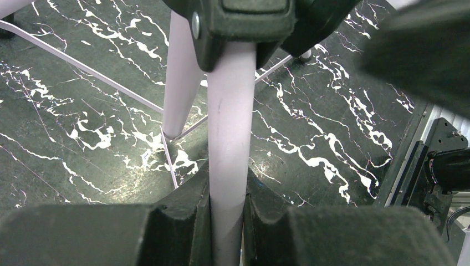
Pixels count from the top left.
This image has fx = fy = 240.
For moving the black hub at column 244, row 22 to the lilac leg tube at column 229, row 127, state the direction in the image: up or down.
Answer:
Down
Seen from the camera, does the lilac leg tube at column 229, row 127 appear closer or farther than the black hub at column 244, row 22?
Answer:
Farther
